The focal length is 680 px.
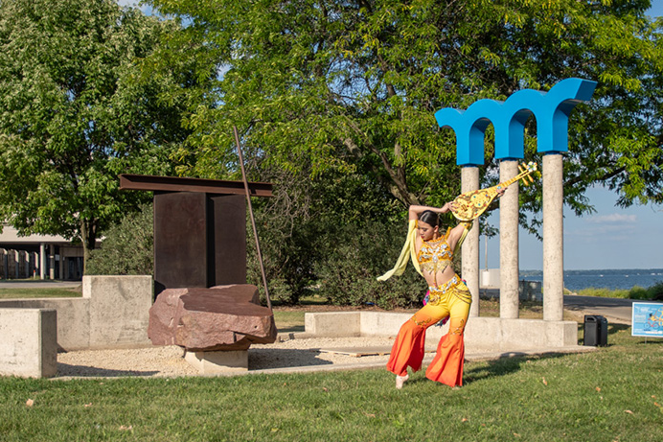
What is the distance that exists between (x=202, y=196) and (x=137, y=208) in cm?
1469

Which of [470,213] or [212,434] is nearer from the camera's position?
[212,434]

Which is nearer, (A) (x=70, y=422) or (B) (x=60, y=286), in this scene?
(A) (x=70, y=422)

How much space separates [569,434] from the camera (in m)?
5.55

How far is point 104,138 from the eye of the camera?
83.0 feet

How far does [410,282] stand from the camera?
19.9 metres

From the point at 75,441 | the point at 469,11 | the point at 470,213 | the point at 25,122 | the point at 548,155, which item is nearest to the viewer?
the point at 75,441

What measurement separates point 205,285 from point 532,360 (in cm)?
565

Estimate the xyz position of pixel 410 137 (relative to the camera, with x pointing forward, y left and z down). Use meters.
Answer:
(16.10, -1.87, -1.97)

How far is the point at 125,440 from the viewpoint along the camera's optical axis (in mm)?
5186

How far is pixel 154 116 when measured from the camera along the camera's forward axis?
25.9m

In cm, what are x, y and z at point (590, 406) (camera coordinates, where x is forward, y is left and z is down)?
(649, -248, 177)

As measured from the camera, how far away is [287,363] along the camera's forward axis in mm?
10471

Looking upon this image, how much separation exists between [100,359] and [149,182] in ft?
10.2

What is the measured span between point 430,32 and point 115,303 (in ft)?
31.7

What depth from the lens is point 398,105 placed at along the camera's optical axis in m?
16.5

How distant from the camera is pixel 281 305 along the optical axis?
74.1 feet

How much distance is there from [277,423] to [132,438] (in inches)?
46.9

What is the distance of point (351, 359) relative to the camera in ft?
35.9

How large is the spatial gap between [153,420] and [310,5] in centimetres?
1476

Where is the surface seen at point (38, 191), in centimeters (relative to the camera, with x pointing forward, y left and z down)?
(2342, 1001, -102)

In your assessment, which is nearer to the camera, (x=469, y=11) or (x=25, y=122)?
(x=469, y=11)

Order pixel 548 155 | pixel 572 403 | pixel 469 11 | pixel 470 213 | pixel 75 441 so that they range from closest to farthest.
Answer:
pixel 75 441, pixel 572 403, pixel 470 213, pixel 548 155, pixel 469 11
